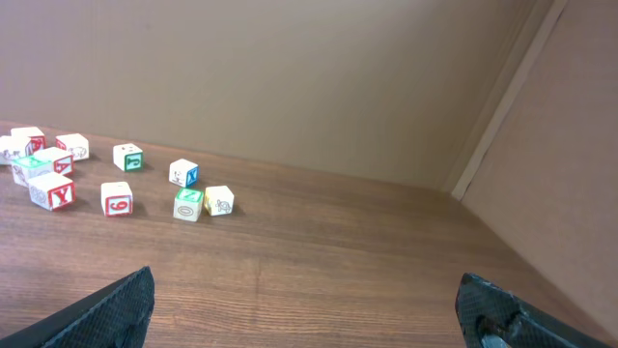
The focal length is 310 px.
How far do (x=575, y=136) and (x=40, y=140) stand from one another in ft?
2.742

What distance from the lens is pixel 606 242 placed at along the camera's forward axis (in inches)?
17.97

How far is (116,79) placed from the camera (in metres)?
0.533

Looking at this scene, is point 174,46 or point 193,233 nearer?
point 193,233

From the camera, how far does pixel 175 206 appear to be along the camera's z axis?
40.1cm

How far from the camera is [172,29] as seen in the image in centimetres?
51.4

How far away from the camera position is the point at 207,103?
1.886 feet

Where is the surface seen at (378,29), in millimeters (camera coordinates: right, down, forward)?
(130, -260, 565)

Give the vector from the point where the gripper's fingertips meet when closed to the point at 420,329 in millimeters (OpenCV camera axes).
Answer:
(126, 137, 248)

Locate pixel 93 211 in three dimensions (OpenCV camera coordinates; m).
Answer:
(-0.259, 0.047, 0.378)

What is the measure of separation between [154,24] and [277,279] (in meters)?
0.448

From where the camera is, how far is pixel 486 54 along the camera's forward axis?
618mm

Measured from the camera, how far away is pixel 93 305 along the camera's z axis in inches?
2.73

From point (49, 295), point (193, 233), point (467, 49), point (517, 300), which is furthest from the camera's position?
point (467, 49)

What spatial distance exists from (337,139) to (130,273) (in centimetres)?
44.6

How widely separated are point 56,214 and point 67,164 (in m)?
0.096

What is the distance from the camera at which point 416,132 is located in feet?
2.201

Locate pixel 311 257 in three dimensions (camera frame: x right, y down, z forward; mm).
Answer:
(7, 109, 405)

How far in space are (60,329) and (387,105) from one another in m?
0.633

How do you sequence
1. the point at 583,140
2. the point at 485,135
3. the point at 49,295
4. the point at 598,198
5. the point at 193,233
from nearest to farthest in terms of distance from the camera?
the point at 49,295 → the point at 193,233 → the point at 598,198 → the point at 583,140 → the point at 485,135

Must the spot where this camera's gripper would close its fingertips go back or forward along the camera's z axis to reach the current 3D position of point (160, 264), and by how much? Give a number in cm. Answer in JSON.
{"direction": "forward", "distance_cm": 23.8}

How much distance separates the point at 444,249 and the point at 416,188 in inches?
9.17

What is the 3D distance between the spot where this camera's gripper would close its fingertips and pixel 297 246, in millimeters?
331

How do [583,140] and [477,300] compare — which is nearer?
[477,300]

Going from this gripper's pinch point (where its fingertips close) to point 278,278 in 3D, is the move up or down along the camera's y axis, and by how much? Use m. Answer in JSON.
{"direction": "down", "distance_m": 0.086}

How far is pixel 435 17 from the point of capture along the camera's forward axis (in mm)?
572
